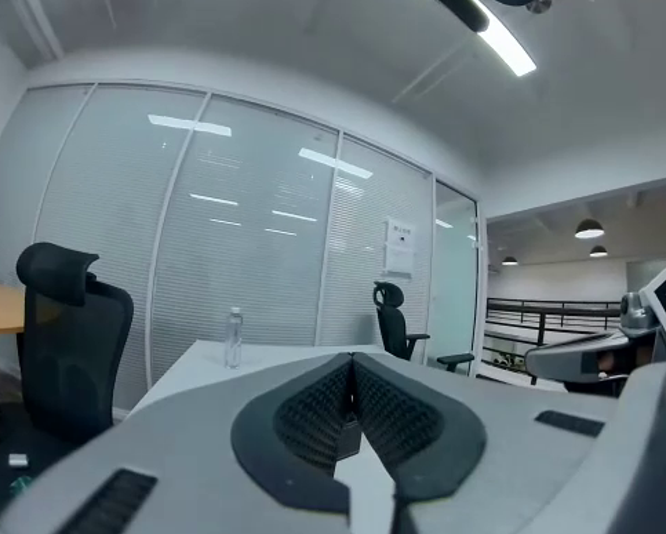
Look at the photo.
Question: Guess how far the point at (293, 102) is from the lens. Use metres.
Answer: 1.41 m

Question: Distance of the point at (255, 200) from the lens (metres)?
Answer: 1.29 m

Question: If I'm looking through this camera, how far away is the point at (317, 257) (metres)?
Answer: 1.44 m

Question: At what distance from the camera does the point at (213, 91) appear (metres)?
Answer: 1.15 m

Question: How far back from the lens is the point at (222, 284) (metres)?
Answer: 1.20 m

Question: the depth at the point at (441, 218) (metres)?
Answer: 1.97 m

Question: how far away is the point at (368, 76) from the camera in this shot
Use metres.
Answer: 1.70 m

